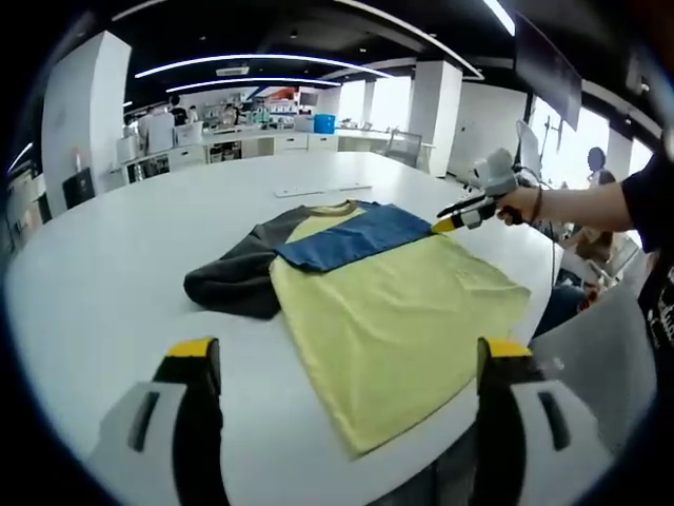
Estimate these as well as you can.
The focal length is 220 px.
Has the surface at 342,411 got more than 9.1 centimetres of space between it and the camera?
Yes
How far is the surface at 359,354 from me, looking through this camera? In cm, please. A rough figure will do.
21 centimetres
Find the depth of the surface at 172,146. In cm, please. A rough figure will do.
156 centimetres
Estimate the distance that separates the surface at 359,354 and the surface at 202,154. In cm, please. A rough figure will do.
241 centimetres
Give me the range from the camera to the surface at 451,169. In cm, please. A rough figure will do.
442 centimetres
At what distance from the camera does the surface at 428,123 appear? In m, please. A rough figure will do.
3.51 metres
